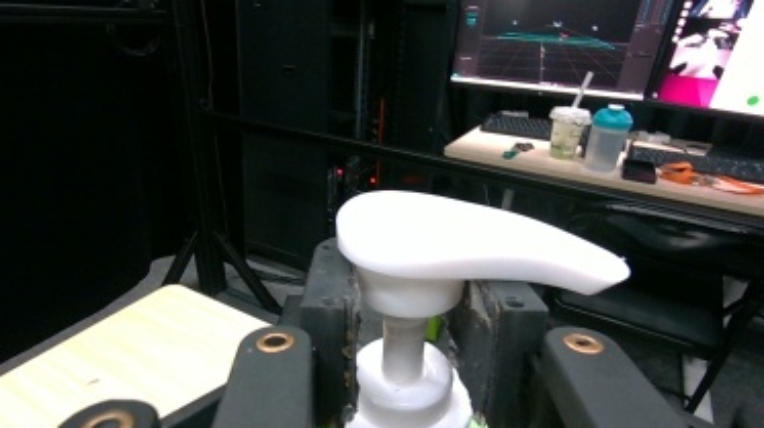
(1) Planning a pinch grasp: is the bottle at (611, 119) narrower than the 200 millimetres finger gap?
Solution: Yes.
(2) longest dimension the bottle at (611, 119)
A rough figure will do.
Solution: Looks like 159 millimetres.
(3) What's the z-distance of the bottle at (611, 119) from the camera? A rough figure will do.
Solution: Somewhere near 1069 millimetres.
